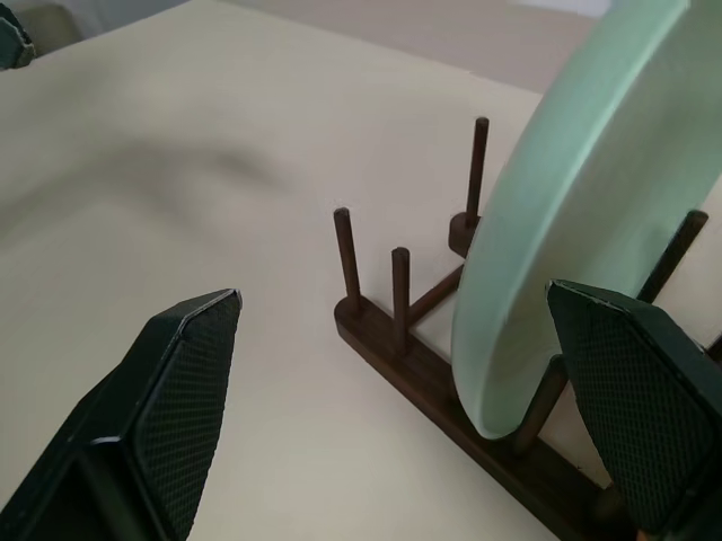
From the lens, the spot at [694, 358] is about 2.6 in away.
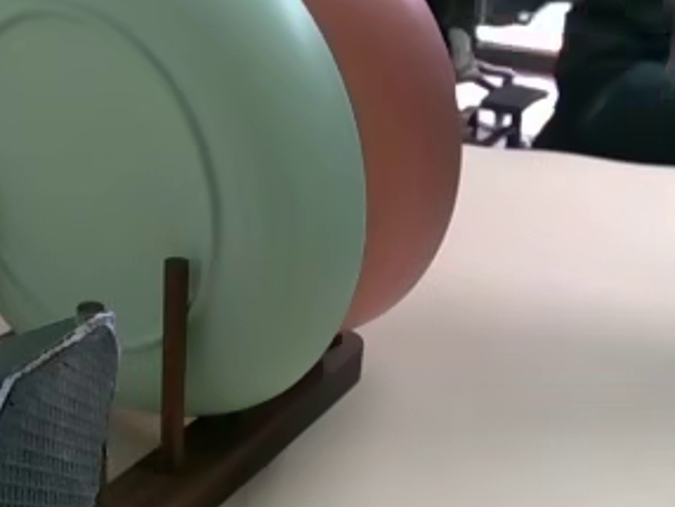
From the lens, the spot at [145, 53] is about 11.1 in away.
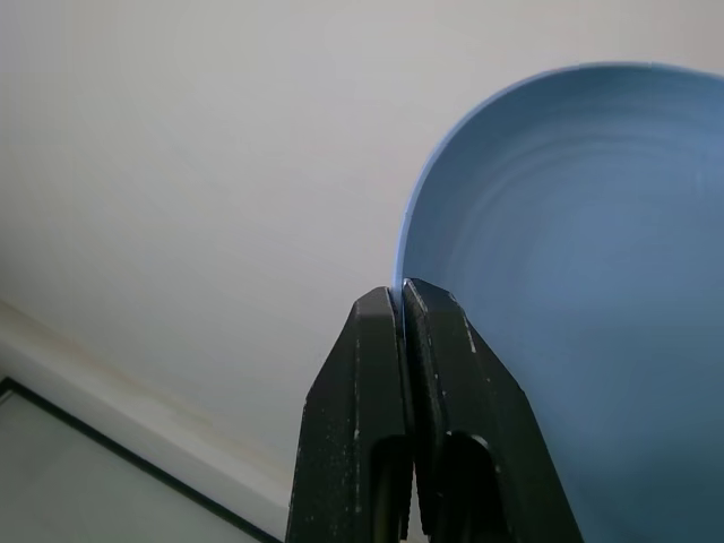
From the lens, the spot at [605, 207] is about 5.8 in away.
